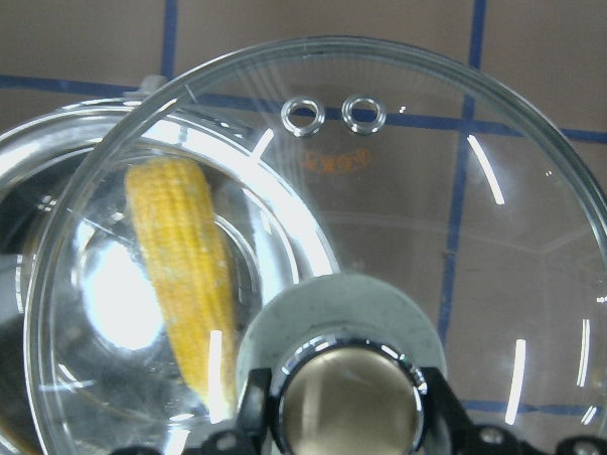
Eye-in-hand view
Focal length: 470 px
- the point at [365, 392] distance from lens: 12.9 cm.
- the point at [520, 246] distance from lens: 37.5 cm.
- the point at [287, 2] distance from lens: 36.1 cm.
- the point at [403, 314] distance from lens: 15.4 cm.
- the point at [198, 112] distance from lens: 20.2 cm.
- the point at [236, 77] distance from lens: 18.7 cm.
